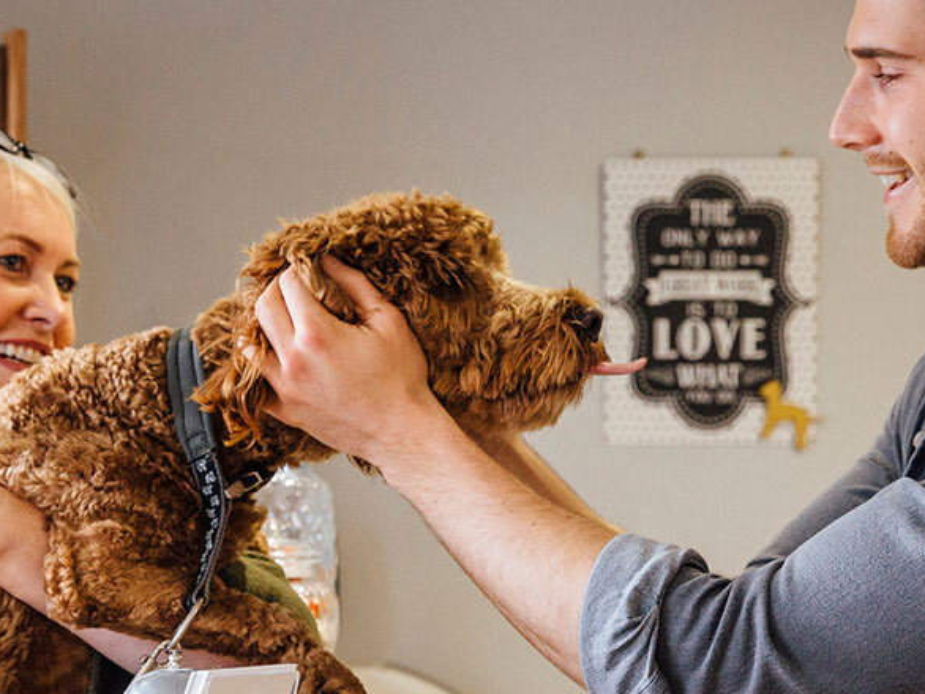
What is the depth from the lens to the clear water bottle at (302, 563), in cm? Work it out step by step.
Opposite edges: (300, 467), (331, 650)
Physical size across the line of sight: about 32.7 cm
Apparent size = sqrt((331 - 300)^2 + (650 - 467)^2) = 186 px
Focal length: about 1490 px
Depth = focal length * physical size / apparent size = 1490 * 32.7 / 186 = 262.0 cm
